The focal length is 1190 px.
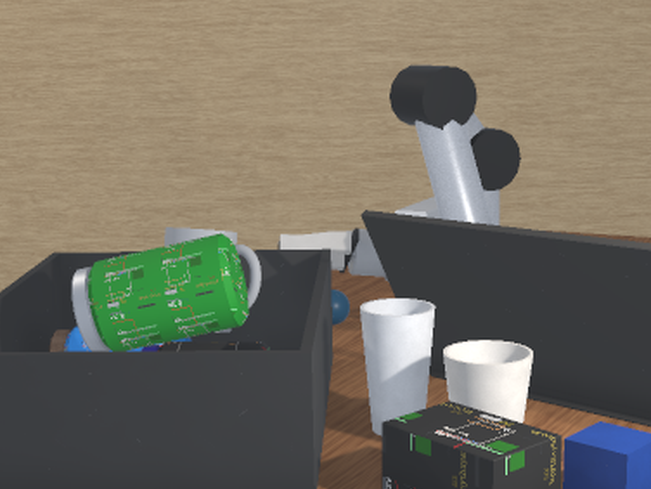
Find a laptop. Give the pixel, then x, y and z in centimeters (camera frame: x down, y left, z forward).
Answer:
(591,323), at (6.7, -22.5, 101.7)

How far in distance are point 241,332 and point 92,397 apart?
401mm

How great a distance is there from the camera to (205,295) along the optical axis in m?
1.00

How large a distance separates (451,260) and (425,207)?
1.68 m

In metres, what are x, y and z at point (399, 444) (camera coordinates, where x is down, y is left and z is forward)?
(0.151, -0.055, 0.896)

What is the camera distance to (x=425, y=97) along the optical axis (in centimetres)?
148.5

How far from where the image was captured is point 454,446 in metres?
0.85

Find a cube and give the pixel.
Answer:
(612, 470)

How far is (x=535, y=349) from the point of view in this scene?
1085 millimetres

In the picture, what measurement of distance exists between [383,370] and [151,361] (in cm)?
23.2

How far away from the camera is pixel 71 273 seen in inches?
50.12

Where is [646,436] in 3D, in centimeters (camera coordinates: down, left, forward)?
(14.2, -23.8, 88.8)

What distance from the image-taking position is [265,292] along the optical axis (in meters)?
1.27

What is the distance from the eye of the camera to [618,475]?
0.86m

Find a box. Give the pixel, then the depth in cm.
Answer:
(471, 467), 84.2 cm

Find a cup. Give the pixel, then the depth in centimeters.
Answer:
(397, 356), 101.9 centimeters

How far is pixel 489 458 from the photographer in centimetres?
82.9
